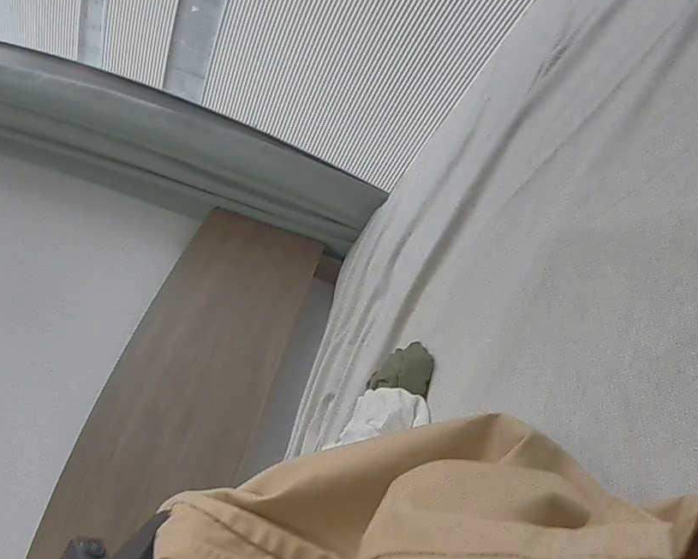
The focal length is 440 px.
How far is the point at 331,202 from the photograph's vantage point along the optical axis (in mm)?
1369

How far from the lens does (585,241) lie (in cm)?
31.9

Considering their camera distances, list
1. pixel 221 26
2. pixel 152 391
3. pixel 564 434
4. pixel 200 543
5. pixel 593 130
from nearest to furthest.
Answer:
pixel 200 543, pixel 564 434, pixel 593 130, pixel 152 391, pixel 221 26

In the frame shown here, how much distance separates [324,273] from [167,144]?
0.627 m

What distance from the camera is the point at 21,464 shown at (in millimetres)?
828

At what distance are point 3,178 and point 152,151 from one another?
0.580 metres

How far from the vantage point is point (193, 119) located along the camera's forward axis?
128.6cm

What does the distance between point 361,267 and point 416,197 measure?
0.264m

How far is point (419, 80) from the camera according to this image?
1.177 meters

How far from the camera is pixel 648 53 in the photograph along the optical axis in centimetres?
34.7

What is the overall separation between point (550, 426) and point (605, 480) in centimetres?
6.5

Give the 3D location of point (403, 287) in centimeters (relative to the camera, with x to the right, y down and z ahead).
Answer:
(8.7, 1.2, 71.3)

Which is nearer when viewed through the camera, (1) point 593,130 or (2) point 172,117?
(1) point 593,130

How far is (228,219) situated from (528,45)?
1.022 m

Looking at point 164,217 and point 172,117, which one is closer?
point 172,117

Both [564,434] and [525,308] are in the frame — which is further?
[525,308]

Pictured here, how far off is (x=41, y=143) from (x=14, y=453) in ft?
3.297

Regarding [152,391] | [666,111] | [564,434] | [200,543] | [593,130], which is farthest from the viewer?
[152,391]

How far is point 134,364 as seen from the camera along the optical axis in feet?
3.419

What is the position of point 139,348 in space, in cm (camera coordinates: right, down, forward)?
(-53.7, 15.3, 107.4)

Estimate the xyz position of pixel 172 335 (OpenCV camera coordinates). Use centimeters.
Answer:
(-46.4, 13.1, 112.7)

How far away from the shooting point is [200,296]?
1.234 metres

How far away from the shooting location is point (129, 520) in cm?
79.8
